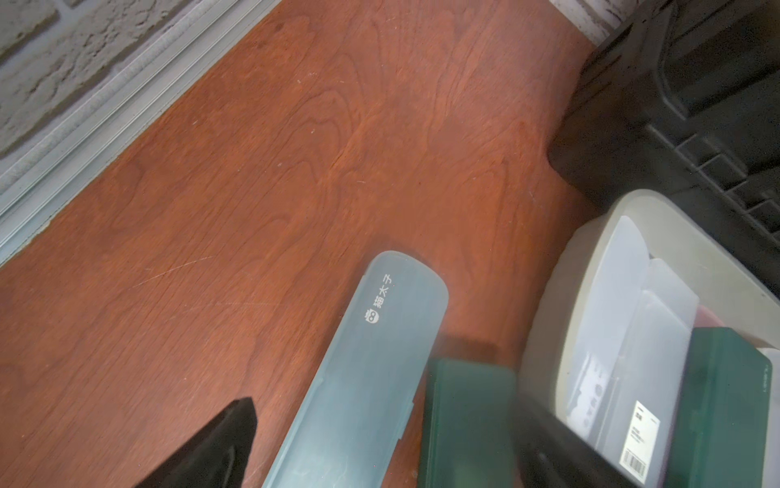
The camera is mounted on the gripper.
Question: Within 2 in, is the end effector aimed at the light blue case at [350, 421]? (Y/N)
Answer: N.

Question: does the barcode label at [643, 429] fall within 9 in of gripper tips
(Y/N)
Answer: N.

Question: How much more forward travel do the fingers need to be level with the light blue case at [350, 421]?
Answer: Something like 2.4 in.

